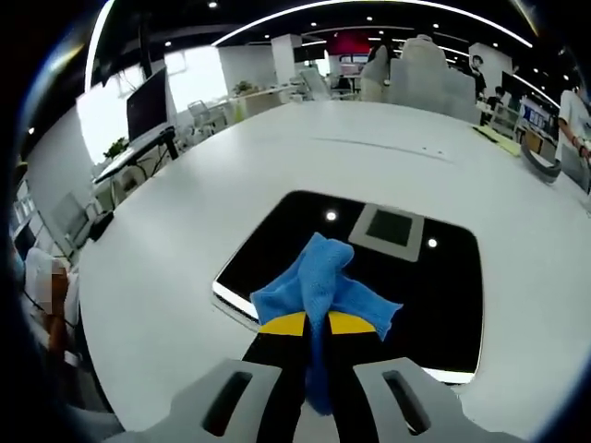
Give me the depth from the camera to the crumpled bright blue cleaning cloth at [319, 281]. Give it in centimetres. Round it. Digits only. 11
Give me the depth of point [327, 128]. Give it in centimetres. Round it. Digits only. 45
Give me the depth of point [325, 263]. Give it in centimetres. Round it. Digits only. 12
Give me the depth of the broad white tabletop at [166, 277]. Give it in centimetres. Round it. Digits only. 17
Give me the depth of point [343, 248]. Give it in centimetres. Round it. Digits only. 13
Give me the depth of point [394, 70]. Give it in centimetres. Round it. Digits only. 65
